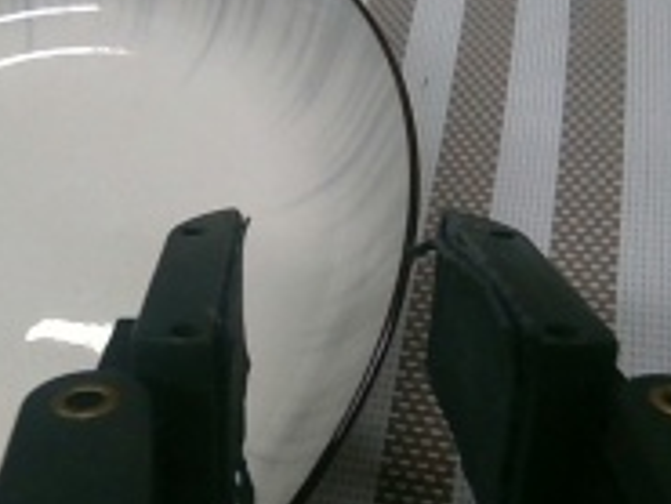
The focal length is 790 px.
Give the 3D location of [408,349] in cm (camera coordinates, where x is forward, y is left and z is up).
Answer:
(12.8, -1.1, -1.6)

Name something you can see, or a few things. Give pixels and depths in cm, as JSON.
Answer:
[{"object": "brown-and-white striped mat", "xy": [632, 99], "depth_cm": 15.6}]

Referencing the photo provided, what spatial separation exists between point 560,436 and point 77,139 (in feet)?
0.42

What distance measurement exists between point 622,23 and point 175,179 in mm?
97

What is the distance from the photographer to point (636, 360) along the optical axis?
12.7 centimetres

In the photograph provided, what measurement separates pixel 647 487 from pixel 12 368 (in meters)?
0.12

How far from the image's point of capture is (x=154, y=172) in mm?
161

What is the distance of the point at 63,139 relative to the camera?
169mm

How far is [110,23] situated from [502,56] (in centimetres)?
8.8

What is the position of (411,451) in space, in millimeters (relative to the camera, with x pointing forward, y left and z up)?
(127, -12, -32)

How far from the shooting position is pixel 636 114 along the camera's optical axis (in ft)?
0.51

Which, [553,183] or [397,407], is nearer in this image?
[397,407]

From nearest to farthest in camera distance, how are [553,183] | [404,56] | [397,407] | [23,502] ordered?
[23,502] < [397,407] < [553,183] < [404,56]

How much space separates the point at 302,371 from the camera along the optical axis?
12.2cm

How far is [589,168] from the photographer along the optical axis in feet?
0.49

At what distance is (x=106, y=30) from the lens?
17.9cm

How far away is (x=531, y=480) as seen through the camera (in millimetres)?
76
